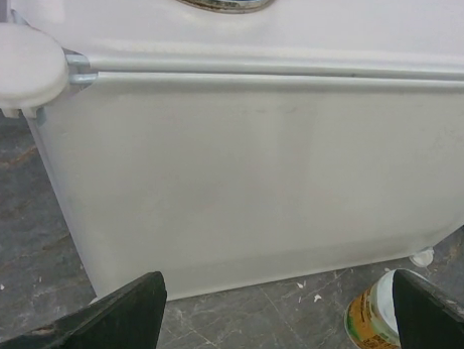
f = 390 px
Query: Measure how far the blue can is from the gripper's fingertips. No need to be exact.
Result: 140 millimeters
